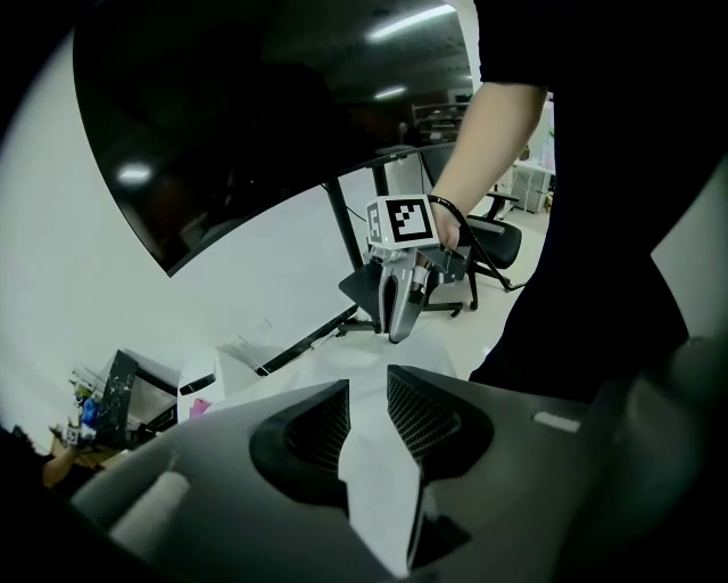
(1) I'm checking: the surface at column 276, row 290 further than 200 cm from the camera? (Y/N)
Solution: N.
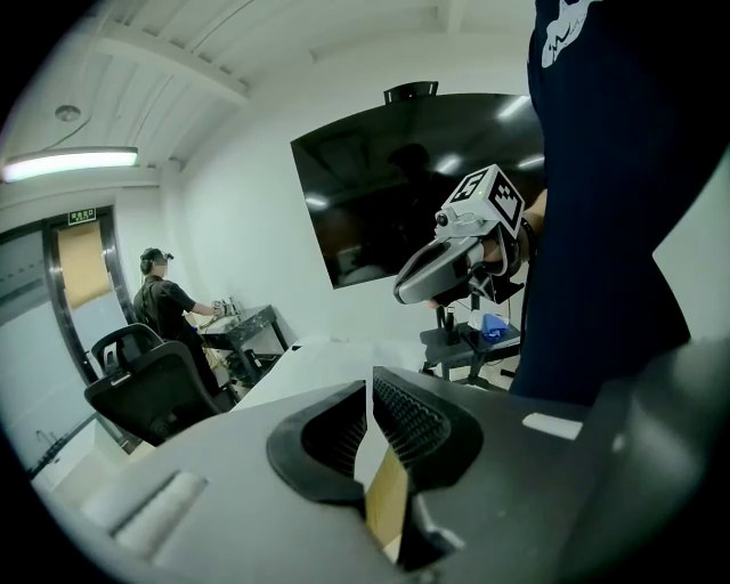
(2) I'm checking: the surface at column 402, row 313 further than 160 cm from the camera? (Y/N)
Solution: N.
